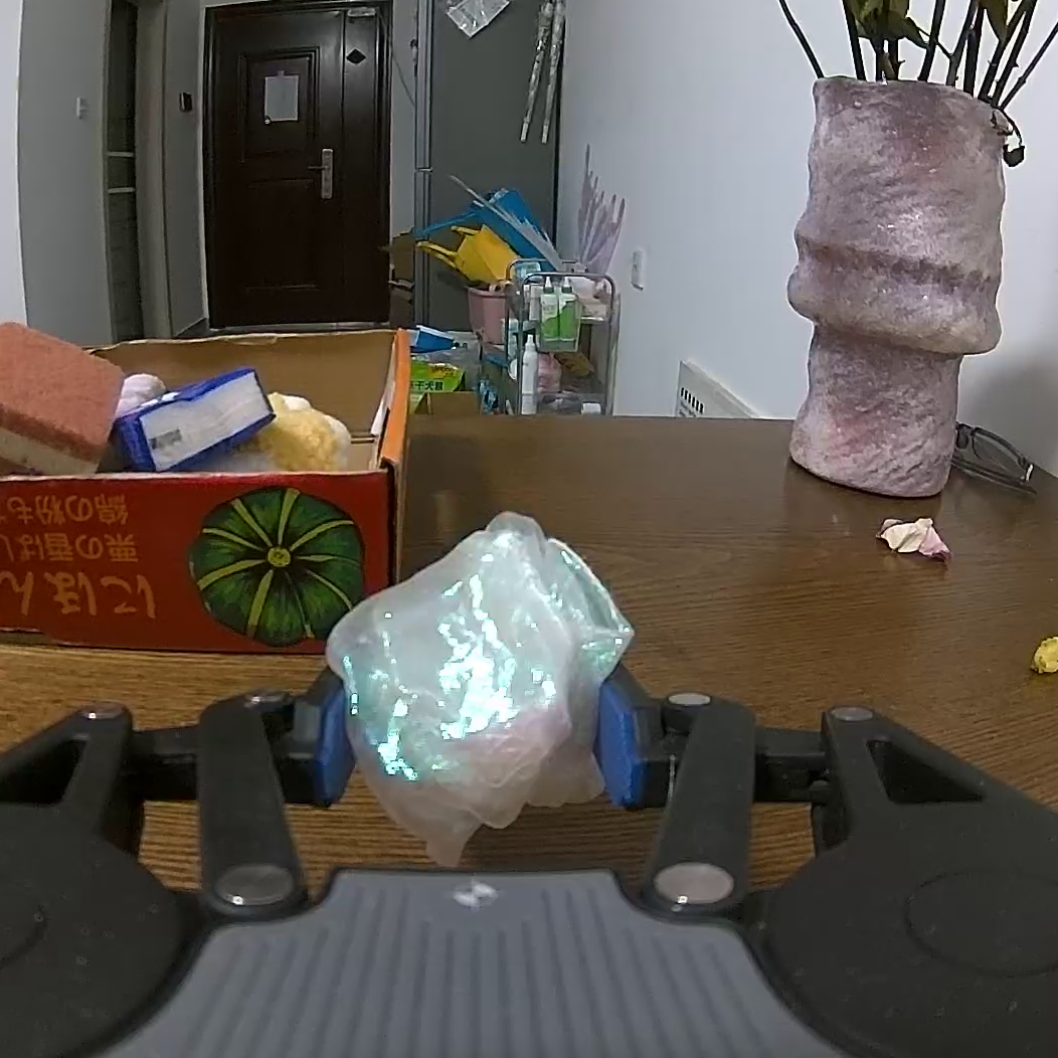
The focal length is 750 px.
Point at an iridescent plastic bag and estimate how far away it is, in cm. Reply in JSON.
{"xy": [473, 673], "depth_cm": 11.9}
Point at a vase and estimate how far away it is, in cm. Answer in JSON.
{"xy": [897, 278], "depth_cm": 35.0}
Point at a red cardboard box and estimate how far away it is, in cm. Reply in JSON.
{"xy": [171, 563], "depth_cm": 23.7}
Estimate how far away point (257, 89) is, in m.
4.069
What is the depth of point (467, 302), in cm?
284.4
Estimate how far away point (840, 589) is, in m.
0.306
